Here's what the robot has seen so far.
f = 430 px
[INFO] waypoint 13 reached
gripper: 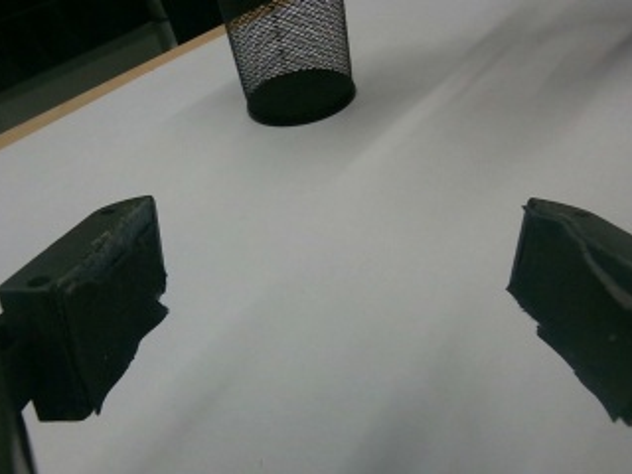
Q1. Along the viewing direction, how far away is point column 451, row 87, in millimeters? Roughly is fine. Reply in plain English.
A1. 302 millimeters.

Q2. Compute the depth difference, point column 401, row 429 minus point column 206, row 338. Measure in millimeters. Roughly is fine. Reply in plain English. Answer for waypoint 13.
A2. I'd say -39 millimeters.

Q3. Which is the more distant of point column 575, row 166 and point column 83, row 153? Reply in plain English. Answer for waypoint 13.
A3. My answer is point column 83, row 153.

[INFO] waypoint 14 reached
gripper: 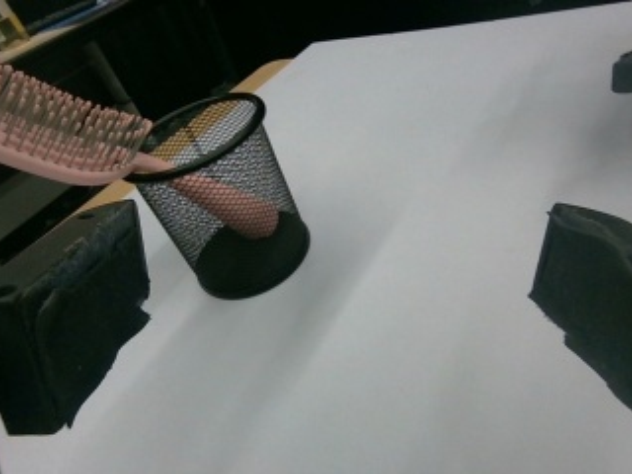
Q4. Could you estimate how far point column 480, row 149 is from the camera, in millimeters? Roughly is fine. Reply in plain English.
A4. Estimated at 313 millimeters.

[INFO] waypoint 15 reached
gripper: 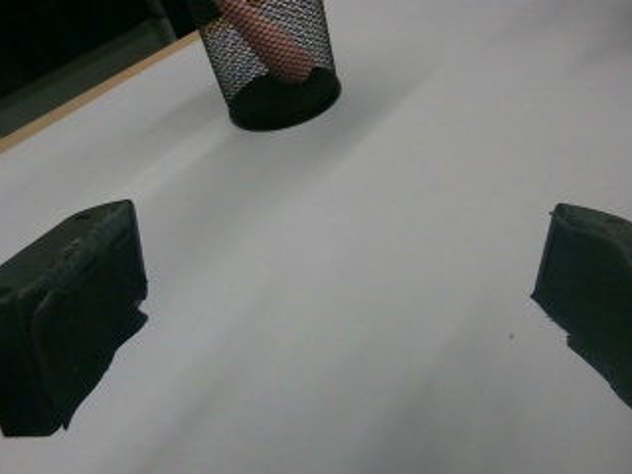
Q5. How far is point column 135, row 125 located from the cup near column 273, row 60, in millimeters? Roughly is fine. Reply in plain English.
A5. Close to 146 millimeters.

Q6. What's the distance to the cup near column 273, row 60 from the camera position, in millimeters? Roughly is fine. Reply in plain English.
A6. 258 millimeters or so.

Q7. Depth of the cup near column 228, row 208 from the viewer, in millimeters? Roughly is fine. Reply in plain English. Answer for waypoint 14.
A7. Roughly 229 millimeters from the viewpoint.

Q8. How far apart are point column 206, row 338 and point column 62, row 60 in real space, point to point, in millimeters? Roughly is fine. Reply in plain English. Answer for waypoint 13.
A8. Somewhere around 1779 millimeters.

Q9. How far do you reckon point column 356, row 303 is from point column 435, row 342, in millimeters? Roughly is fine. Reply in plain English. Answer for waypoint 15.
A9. It's about 34 millimeters.

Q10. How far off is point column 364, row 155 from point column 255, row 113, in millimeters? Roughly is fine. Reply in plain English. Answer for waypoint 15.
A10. Around 85 millimeters, point to point.

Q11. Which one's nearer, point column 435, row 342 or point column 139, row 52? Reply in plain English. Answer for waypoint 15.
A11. That's point column 435, row 342.

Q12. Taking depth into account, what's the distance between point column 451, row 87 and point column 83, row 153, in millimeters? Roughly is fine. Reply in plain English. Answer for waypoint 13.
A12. Around 279 millimeters, point to point.

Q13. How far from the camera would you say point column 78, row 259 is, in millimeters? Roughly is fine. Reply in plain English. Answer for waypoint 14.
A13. 72 millimeters or so.

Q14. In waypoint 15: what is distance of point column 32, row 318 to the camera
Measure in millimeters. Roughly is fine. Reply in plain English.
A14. It's 61 millimeters away.

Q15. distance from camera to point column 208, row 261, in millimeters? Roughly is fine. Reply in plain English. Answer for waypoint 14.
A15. Point column 208, row 261 sits about 255 millimeters away.

